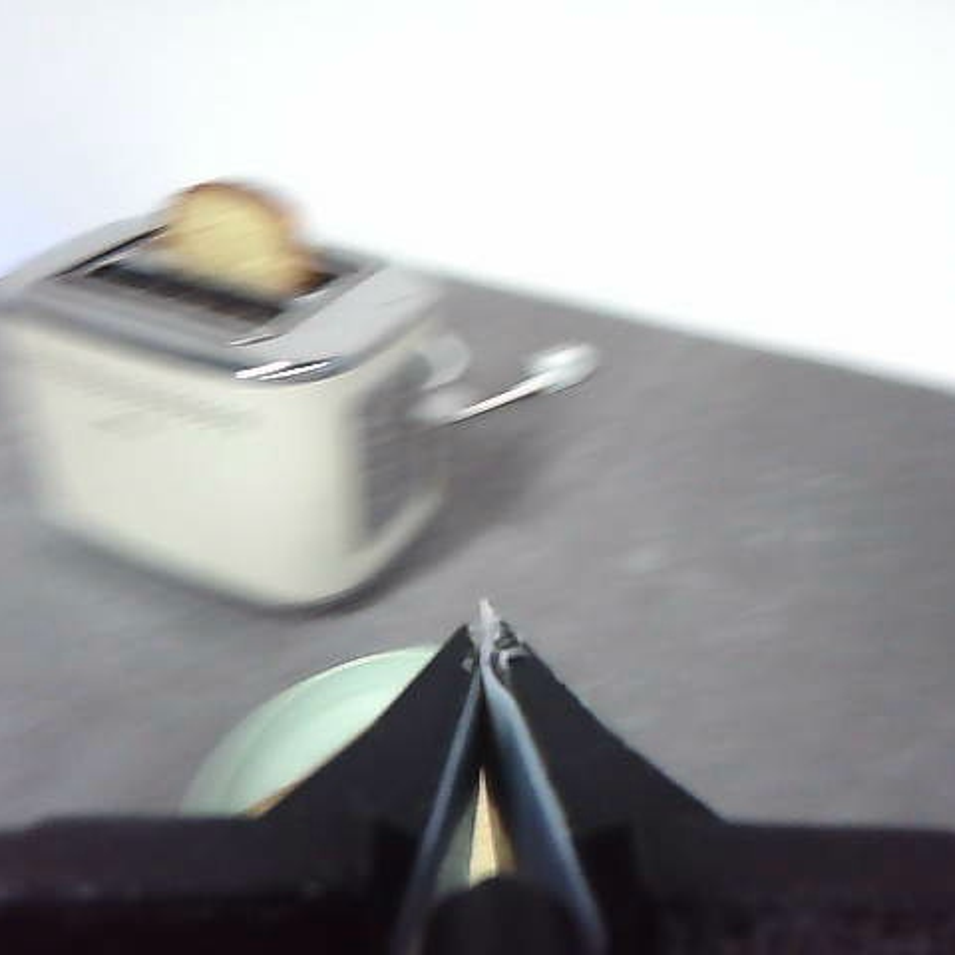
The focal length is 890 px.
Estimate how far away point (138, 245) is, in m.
0.545
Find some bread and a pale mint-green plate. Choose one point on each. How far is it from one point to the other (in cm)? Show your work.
Bread: at (227, 233), depth ≈ 51.3 cm
Pale mint-green plate: at (299, 727), depth ≈ 46.9 cm
Offset in the image plane ≈ 27.4 cm
Depth offset = 51.3 - 46.9 = 4.4 cm
Straight-line distance = √(offset in the image plane² + depth offset²) = √(27.4² + 4.4²) = 27.8 cm
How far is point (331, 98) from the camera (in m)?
0.918
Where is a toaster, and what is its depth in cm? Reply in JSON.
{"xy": [233, 438], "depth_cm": 47.5}
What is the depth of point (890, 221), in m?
0.737
